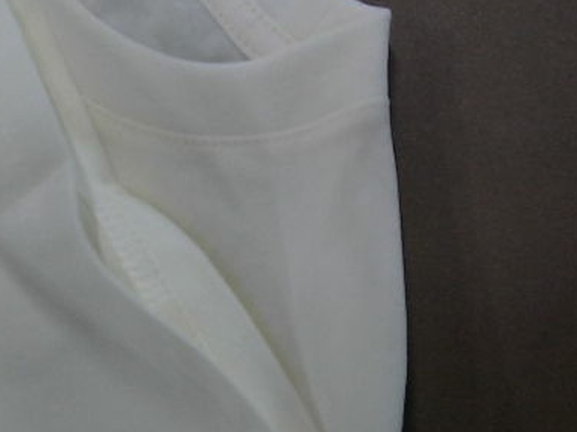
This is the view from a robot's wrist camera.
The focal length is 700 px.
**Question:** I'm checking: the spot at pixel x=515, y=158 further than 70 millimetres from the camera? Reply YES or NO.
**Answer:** YES

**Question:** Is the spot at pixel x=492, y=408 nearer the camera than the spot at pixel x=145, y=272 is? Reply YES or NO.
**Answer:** YES

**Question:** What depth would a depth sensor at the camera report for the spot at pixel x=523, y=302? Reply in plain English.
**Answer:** That's 158 millimetres.

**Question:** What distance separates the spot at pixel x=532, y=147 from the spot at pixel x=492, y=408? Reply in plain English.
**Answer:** About 61 millimetres.

